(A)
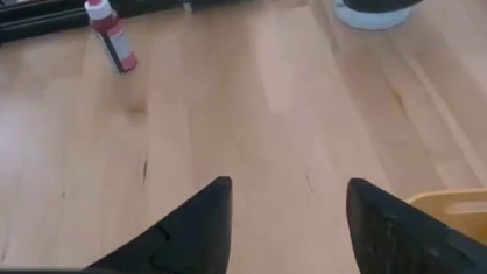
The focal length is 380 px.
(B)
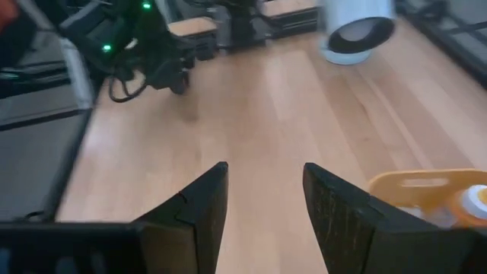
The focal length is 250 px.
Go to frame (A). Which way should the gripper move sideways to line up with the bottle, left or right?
Left
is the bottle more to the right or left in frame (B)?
Right
